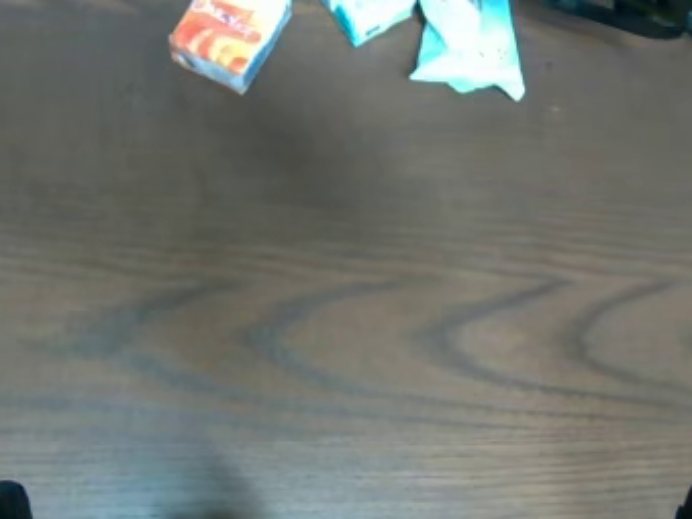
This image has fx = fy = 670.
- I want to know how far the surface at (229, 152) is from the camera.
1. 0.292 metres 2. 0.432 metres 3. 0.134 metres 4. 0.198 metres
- 2
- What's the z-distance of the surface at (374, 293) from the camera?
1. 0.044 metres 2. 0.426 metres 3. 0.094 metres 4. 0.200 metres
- 2
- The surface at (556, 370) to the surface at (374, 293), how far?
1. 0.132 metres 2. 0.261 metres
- 1
